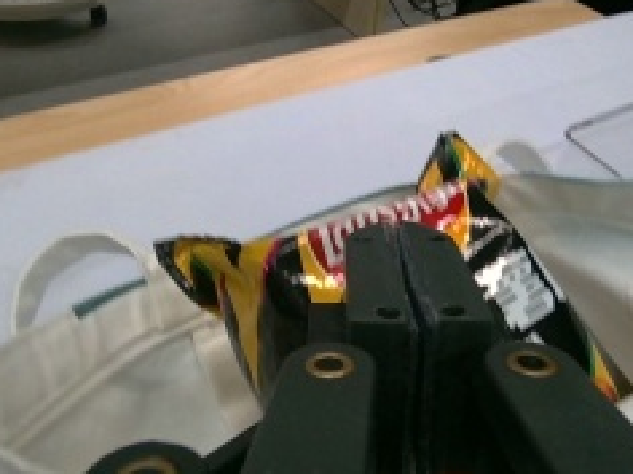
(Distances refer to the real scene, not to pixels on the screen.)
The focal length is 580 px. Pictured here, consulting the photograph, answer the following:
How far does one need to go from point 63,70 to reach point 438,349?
1721 millimetres

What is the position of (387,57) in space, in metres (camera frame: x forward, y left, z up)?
(0.560, -0.069, 0.173)

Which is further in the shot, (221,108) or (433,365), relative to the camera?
(221,108)

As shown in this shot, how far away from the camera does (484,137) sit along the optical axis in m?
0.441

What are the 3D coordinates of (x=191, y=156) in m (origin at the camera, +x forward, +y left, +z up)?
(0.410, 0.087, 0.056)

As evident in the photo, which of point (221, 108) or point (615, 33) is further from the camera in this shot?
point (615, 33)

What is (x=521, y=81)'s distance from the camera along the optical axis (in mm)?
506

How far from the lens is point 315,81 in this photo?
1.710 feet

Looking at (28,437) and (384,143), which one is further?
(384,143)

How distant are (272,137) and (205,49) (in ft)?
4.566

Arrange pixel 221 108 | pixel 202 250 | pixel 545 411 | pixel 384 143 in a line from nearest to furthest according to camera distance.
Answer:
pixel 545 411 → pixel 202 250 → pixel 384 143 → pixel 221 108

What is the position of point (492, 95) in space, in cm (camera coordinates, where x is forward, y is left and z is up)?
(48.6, -14.8, 12.0)

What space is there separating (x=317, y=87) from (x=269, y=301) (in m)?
0.356

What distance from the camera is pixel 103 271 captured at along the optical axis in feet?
1.089

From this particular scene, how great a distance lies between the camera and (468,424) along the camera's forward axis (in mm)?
79

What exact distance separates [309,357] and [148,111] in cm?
44.1

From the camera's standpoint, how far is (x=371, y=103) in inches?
18.48

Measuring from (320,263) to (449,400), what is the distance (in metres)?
0.112

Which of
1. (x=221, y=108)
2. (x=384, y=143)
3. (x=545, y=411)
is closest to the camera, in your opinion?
(x=545, y=411)

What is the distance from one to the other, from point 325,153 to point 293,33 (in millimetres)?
1492

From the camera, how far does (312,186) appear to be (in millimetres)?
392

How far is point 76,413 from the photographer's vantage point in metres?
0.238

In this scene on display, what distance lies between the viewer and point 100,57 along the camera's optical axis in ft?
5.386
